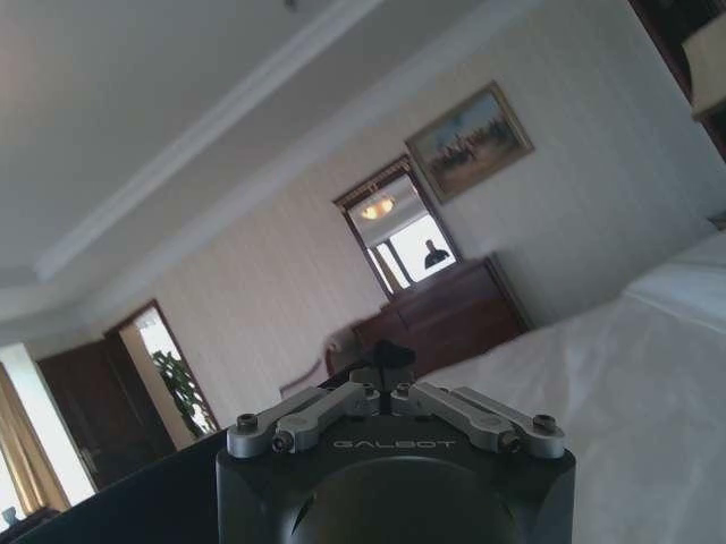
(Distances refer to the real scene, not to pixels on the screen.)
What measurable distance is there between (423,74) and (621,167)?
62.44 inches

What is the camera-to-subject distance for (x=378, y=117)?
3.596 m

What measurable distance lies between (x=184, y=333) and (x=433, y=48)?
352.8cm

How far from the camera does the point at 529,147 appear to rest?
322.5cm

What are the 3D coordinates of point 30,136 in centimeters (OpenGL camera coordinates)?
(-170.9, 73.7, -229.2)

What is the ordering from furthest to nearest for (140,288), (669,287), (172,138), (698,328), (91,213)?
1. (140,288)
2. (91,213)
3. (172,138)
4. (669,287)
5. (698,328)

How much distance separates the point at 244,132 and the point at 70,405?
3324 millimetres

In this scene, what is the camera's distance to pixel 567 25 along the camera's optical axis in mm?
3045

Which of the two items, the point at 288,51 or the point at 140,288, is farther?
the point at 140,288

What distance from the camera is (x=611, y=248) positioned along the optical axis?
3.119 meters

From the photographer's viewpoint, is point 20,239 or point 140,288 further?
point 140,288

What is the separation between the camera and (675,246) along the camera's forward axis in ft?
9.738

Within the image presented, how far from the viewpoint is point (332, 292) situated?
3923 mm

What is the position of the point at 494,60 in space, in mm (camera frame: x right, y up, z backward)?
(1000, 1596, -3239)

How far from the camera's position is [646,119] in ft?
9.679

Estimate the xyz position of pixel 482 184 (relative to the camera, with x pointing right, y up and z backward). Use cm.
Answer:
(95.0, 71.0, -337.5)

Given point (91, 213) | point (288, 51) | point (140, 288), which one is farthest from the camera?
point (140, 288)

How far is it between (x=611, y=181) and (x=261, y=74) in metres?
2.471

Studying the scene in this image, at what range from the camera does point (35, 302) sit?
13.357ft

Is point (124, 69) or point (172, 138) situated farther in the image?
point (172, 138)

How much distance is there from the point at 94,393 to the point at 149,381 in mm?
565

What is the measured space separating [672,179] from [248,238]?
11.024 feet

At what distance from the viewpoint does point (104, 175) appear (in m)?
2.980
